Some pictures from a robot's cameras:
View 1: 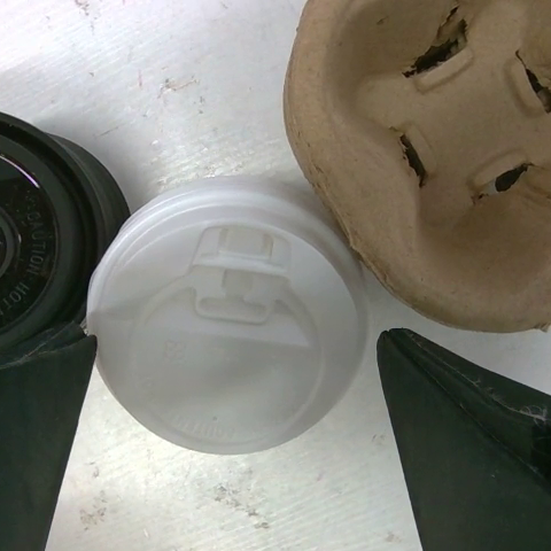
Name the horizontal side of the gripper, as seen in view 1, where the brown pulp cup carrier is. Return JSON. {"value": "right"}
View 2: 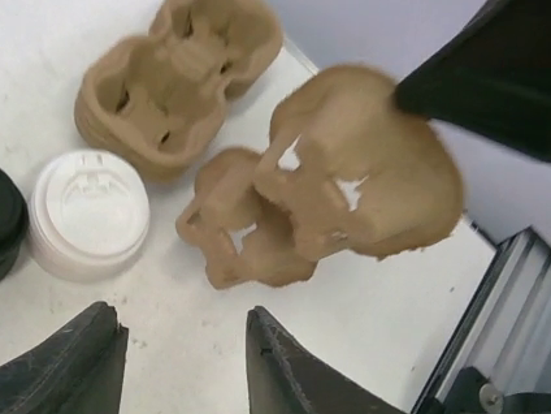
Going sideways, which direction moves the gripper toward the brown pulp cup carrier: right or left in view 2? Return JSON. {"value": "left"}
